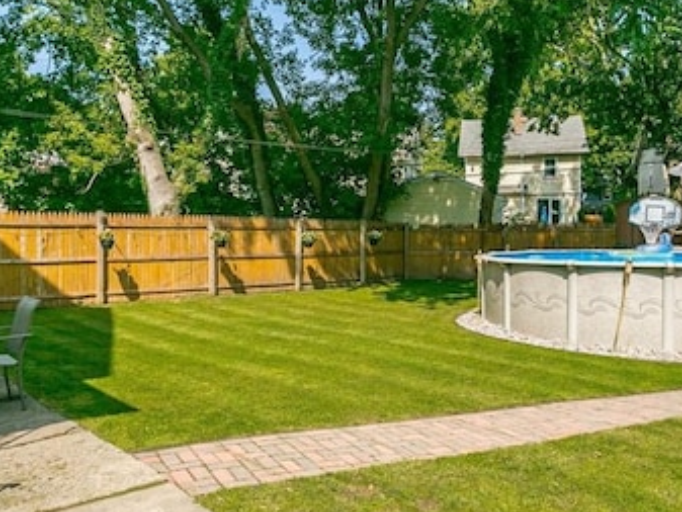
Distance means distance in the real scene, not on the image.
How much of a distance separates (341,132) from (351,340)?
12.9 meters

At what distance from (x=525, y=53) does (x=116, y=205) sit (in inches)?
551

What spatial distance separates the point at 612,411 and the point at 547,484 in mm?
2266

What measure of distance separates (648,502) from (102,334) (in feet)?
27.4

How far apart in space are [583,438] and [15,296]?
37.8 feet

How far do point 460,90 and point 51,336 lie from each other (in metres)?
16.2

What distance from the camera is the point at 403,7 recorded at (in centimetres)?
1959

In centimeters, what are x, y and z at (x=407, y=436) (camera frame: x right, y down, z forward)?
(56, 149, 533)

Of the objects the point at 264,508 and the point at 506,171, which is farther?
the point at 506,171

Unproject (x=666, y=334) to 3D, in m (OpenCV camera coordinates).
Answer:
(4.65, 1.12, 8.93)

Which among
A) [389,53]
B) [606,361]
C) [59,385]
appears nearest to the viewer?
[59,385]

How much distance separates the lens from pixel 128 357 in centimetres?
848

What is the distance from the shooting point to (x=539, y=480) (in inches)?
171

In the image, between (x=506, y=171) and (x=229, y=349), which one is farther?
(x=506, y=171)

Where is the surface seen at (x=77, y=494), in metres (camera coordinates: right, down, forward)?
(-1.59, 1.44, 3.99)

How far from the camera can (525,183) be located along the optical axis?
121ft

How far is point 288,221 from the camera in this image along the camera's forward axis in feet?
57.3

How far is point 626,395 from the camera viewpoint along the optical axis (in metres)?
6.82

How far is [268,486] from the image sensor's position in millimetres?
4211

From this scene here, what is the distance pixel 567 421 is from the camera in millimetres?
5788

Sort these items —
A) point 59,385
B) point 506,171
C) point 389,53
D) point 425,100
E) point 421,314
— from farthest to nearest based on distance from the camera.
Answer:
1. point 506,171
2. point 425,100
3. point 389,53
4. point 421,314
5. point 59,385

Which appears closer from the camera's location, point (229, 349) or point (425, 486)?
point (425, 486)

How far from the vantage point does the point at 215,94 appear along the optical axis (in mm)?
16655
